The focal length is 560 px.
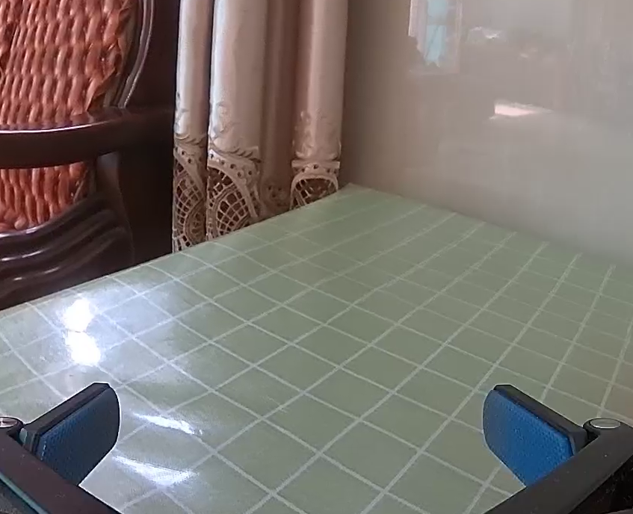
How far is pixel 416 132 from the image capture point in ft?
2.108

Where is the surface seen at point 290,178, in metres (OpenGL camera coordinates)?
(-0.032, 0.096, -0.686)

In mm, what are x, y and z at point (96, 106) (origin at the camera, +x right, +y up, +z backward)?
(-309, 212, -725)

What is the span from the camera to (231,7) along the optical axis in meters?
0.573

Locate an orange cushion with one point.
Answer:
[13, 67]

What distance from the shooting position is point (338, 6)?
60.0cm

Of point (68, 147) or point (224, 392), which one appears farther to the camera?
point (68, 147)

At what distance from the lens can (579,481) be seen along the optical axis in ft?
0.242

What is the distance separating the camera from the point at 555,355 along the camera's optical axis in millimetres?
341

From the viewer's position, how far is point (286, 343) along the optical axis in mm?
337

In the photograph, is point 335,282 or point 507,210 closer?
point 335,282

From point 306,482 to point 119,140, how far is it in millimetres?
554

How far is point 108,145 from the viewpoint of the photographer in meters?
0.653

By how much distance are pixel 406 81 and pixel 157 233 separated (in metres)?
0.390

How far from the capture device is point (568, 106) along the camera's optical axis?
0.523 meters

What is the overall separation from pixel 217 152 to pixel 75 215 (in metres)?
0.239

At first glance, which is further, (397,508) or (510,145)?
(510,145)

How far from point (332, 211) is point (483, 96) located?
21.4 centimetres
